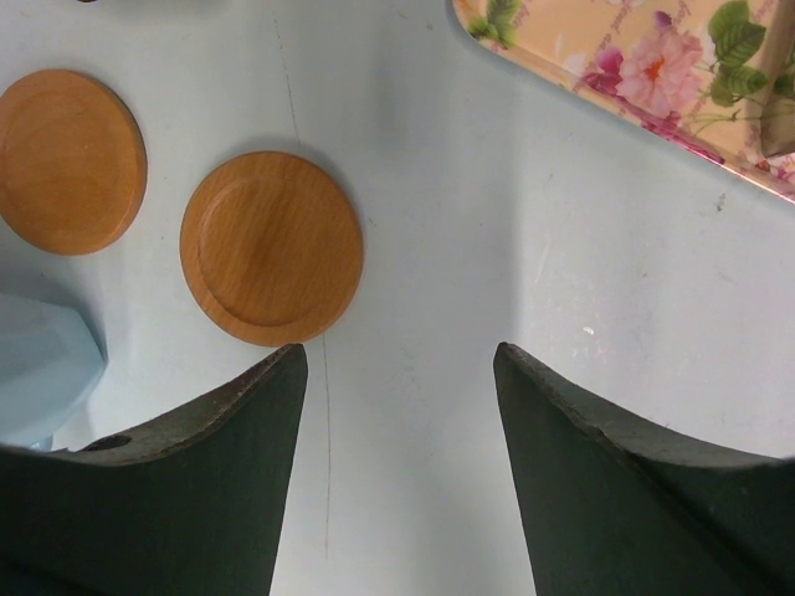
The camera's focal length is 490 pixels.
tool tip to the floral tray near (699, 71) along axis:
102 mm.
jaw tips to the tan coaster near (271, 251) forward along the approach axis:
77 mm.
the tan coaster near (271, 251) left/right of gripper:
Left.
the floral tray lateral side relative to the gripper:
Right.
